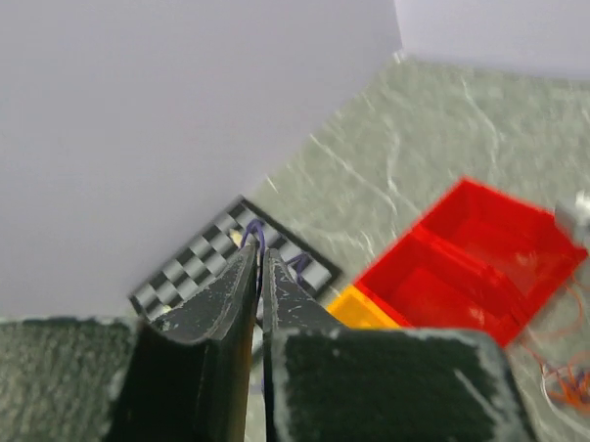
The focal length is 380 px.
Q: Say how far the tool tip is from the yellow bin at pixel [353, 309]. Tell me briefly.
A: 426mm.
